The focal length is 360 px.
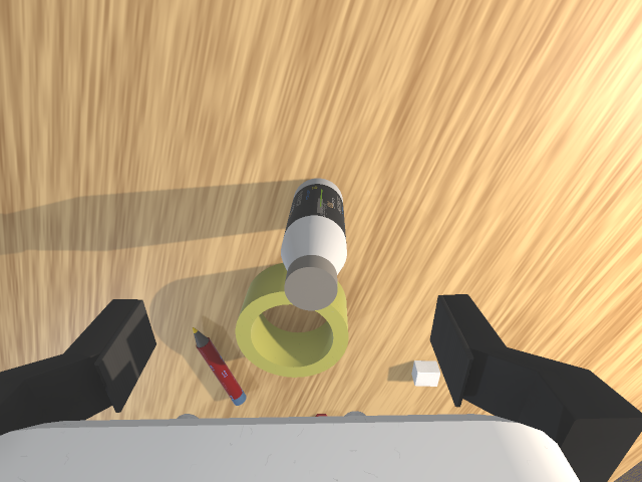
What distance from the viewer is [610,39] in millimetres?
253

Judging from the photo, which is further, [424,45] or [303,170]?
[303,170]

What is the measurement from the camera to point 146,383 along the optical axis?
17.01 inches

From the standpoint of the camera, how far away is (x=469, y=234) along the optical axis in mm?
328

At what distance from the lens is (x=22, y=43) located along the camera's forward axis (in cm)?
26.3

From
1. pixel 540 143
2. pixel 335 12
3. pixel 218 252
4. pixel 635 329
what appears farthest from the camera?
pixel 635 329

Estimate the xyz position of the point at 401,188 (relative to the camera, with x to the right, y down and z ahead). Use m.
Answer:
(0.070, -0.045, 0.309)

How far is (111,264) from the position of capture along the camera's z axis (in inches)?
13.89

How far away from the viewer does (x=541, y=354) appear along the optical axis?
395 mm

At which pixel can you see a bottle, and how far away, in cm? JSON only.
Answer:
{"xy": [314, 245], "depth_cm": 21.3}

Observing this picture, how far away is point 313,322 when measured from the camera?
382mm

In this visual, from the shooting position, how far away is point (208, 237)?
336 mm

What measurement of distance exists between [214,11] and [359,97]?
119 millimetres

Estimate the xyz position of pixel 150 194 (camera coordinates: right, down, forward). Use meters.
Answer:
(-0.150, -0.041, 0.317)

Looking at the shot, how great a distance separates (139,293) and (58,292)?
8.5 centimetres

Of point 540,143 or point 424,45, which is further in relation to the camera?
point 540,143

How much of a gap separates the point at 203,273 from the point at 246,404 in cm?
19.4

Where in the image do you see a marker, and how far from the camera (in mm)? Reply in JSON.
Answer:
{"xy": [219, 368], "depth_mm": 396}

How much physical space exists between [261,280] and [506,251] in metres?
0.231

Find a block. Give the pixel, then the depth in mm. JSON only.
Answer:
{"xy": [425, 374], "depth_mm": 389}
